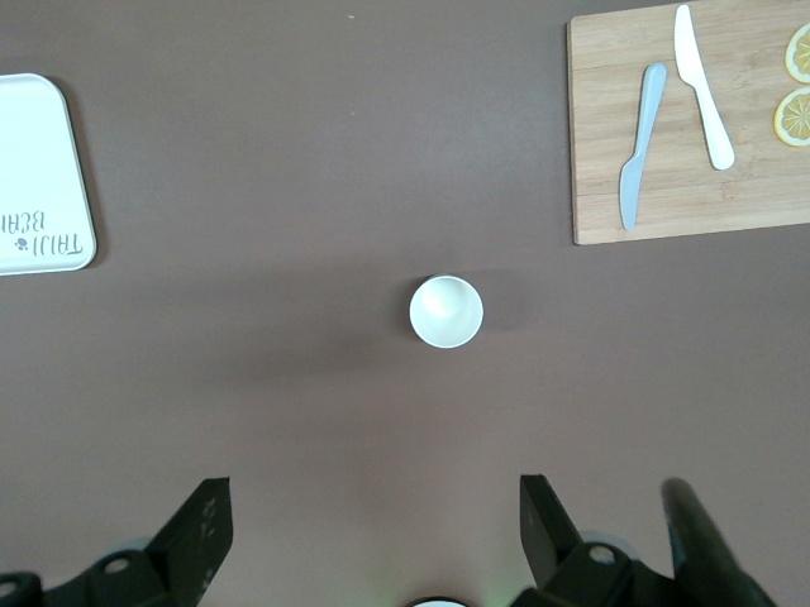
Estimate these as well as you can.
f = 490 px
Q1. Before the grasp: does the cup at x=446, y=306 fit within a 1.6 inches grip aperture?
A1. No.

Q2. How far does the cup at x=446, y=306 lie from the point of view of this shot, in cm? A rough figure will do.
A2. Roughly 55 centimeters.

